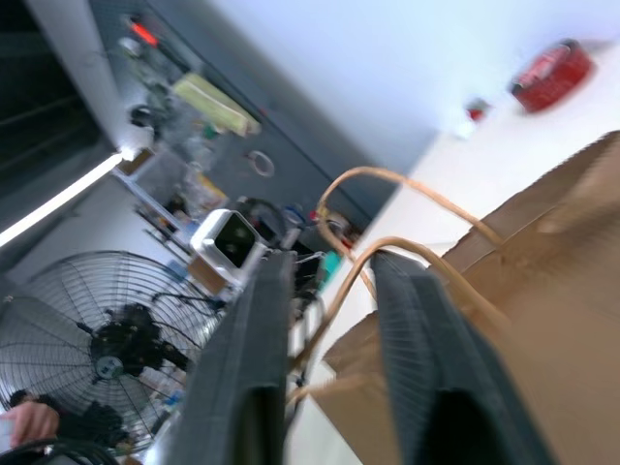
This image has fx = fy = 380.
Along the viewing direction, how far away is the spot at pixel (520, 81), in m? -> Roughly 0.646 m
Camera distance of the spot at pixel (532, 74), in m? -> Roughly 0.633 m
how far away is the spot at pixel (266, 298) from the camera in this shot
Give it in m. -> Roughly 0.076 m
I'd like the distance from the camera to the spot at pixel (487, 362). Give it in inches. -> Roughly 2.6 in
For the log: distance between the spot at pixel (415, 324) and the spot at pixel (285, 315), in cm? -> Roughly 2.4 cm
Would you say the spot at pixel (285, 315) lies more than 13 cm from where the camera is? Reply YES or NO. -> NO
